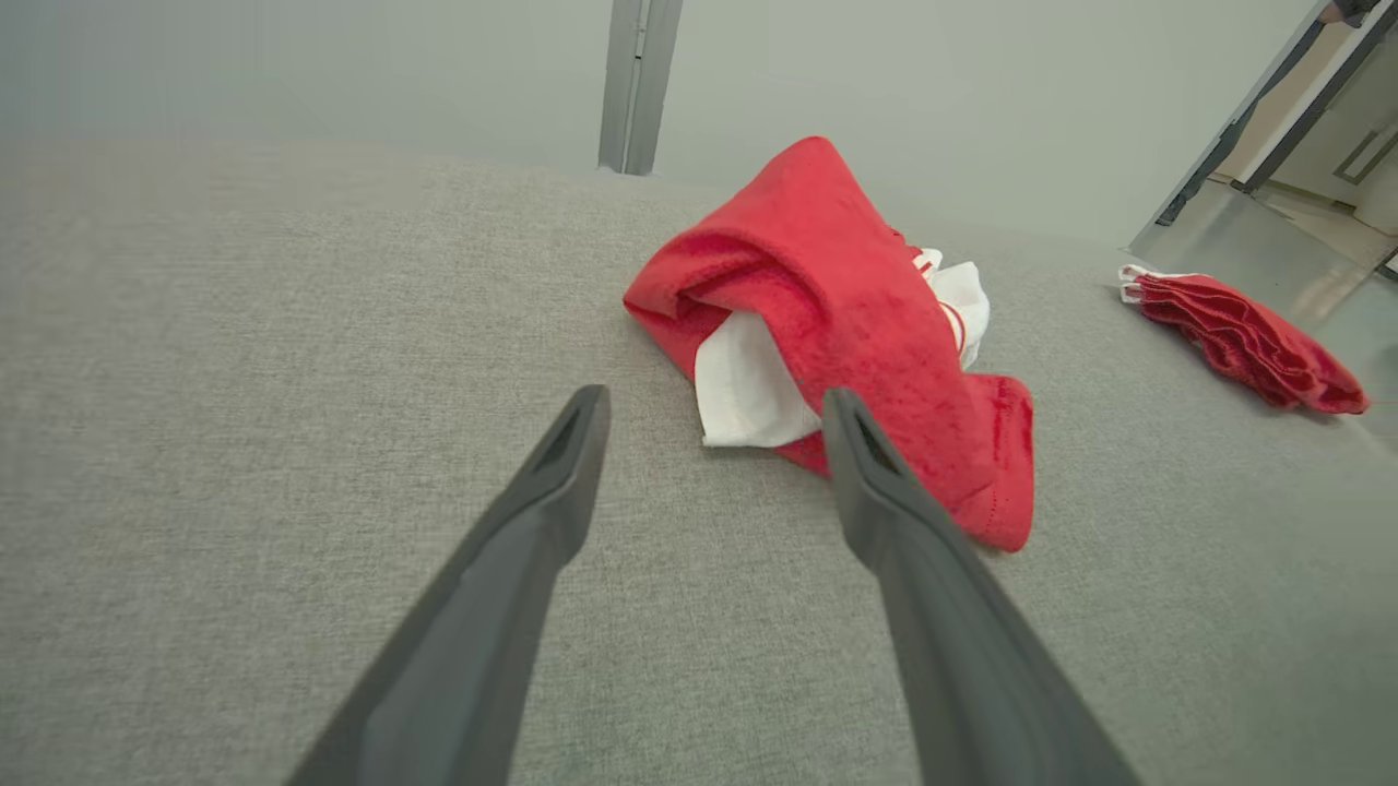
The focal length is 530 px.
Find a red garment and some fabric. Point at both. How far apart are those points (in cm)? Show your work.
Red garment: at (793, 254), depth ≈ 19.0 cm
Fabric: at (1259, 350), depth ≈ 37.0 cm
Offset in the image plane ≈ 37.7 cm
Depth offset = 37.0 - 19.0 = 18.0 cm
Total distance = √(offset in the image plane² + depth offset²) = √(37.7² + 18.0²) = 41.8 cm
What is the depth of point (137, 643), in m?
0.14
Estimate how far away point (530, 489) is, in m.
0.08
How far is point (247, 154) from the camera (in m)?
0.33
